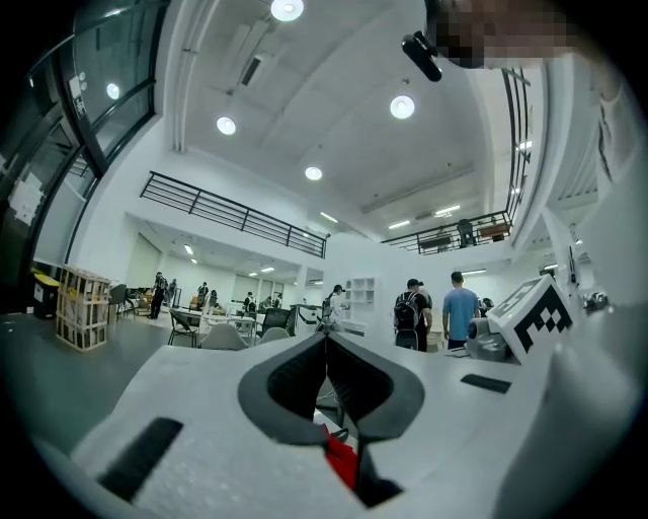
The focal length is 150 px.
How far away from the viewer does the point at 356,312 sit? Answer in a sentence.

I'd say 12.3 feet.

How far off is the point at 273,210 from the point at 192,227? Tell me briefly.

8.0 feet

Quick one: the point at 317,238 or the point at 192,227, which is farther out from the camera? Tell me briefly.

Looks like the point at 317,238.

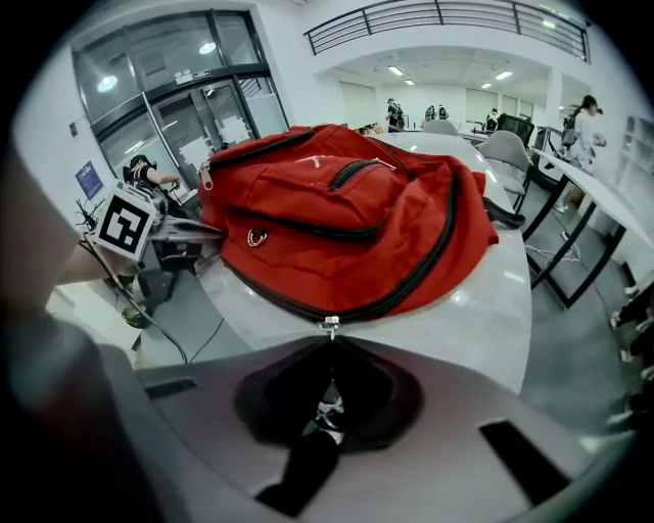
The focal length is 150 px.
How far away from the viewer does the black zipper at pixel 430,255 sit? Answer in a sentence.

I'd say 0.4 feet.

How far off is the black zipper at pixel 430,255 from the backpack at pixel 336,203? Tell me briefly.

0.3 feet

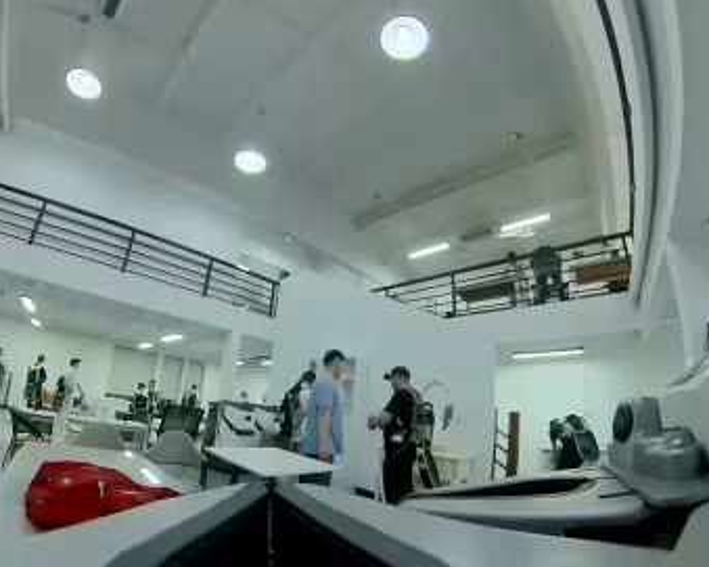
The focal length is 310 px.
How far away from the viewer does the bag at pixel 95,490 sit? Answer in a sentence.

I'd say 1.6 feet.

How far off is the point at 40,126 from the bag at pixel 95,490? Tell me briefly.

20.0 feet

